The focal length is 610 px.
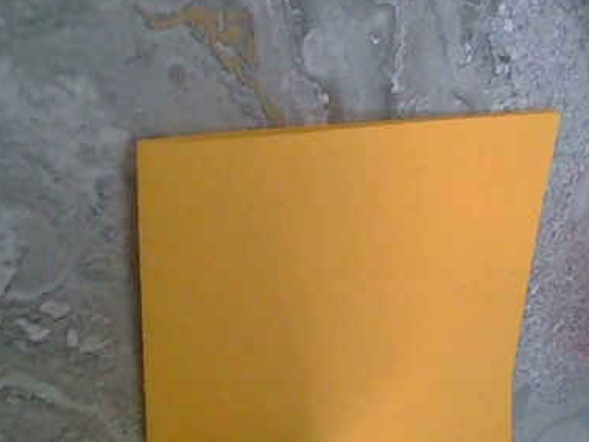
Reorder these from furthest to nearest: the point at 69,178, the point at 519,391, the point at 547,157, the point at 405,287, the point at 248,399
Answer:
the point at 519,391 → the point at 547,157 → the point at 405,287 → the point at 248,399 → the point at 69,178

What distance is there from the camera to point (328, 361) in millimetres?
94

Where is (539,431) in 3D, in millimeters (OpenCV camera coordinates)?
(71, 61, 170)

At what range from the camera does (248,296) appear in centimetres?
8.0

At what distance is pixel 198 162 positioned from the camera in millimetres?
70

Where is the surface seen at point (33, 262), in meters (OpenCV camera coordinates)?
(-0.026, 0.004, 0.061)

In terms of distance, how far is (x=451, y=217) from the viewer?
0.109 meters

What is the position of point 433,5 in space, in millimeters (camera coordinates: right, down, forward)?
(21, -32, 95)

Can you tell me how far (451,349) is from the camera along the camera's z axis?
0.397ft

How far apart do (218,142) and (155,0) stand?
0.053 feet

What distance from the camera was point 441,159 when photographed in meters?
0.103

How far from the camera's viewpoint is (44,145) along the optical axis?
0.059m

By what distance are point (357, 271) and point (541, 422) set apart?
0.108 m

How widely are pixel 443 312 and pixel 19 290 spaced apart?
7.9 centimetres

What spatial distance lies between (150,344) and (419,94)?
0.056 m

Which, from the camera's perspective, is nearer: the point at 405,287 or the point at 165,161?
the point at 165,161

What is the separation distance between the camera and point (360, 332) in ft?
0.323

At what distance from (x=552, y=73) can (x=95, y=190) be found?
9.8 centimetres

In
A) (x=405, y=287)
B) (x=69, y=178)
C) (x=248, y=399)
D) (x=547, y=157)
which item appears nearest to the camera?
(x=69, y=178)

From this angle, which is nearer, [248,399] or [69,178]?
[69,178]

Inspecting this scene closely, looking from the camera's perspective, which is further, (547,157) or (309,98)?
(547,157)

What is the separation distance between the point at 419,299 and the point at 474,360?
0.101 feet

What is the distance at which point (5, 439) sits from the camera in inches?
2.44
